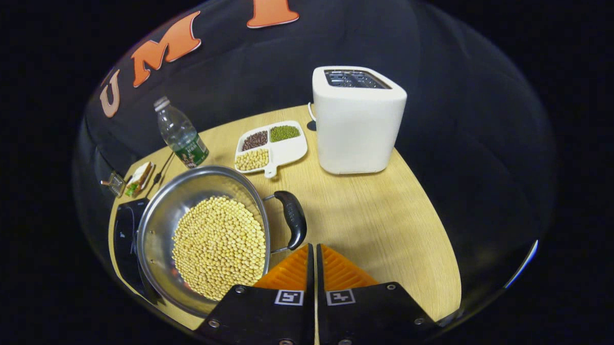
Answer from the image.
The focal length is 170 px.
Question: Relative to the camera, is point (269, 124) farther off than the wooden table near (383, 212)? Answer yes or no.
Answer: Yes

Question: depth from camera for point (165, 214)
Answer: 20.7 centimeters

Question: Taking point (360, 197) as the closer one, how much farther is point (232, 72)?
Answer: 17.8 centimeters

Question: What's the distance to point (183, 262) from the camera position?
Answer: 17.2 centimeters

